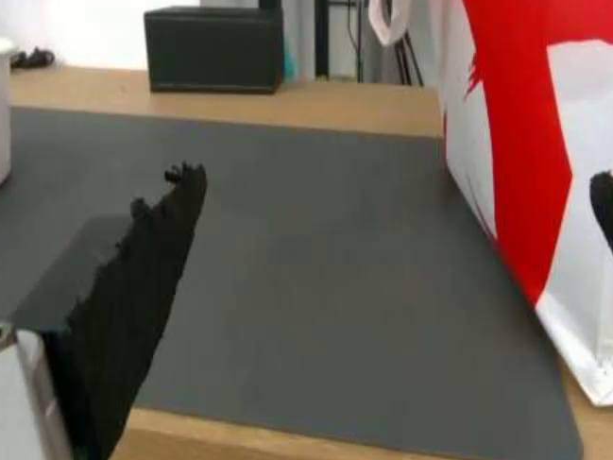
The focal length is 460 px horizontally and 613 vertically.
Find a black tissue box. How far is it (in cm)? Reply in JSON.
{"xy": [201, 47], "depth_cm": 72.3}
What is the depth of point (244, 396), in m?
0.224
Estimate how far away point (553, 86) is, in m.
0.217
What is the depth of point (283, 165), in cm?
47.0
